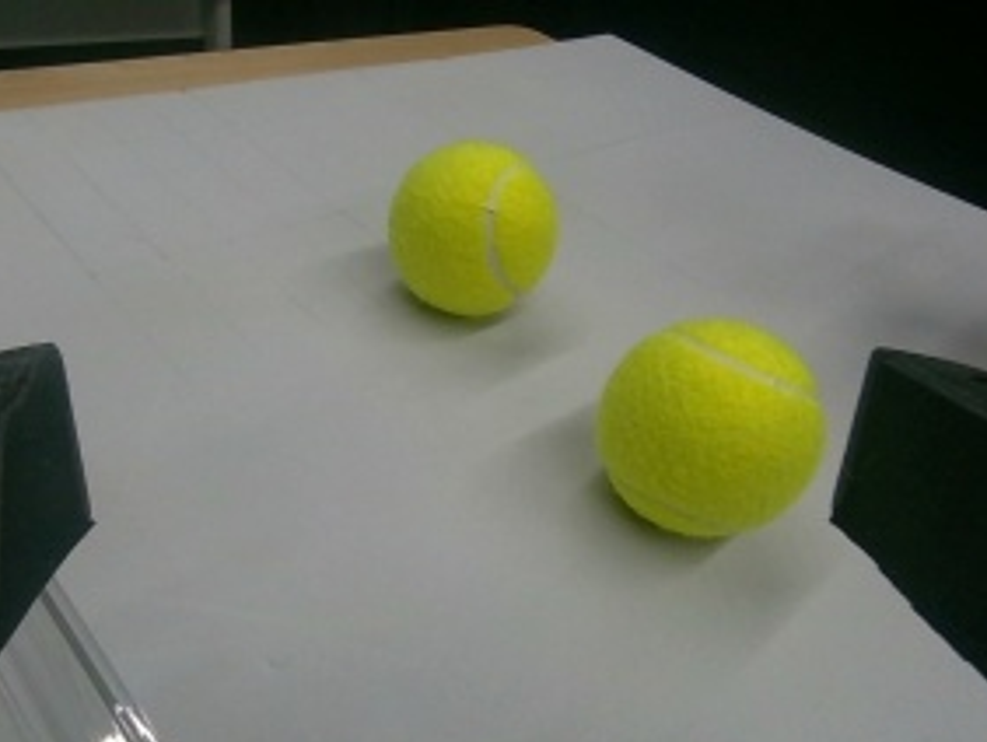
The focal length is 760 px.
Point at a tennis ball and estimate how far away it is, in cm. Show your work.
Position in the image: (708, 428)
Opposite edges: (599, 453), (817, 403)
Size in the image = sqrt((817 - 599)**2 + (453 - 403)**2) = 224 px
True size ~ 6.2 cm
Depth = focal length * true size / size in the image = 760 * 6.2 / 224 = 21.0 cm
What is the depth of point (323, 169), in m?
0.393
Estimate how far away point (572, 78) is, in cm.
57.0
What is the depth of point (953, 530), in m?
0.076
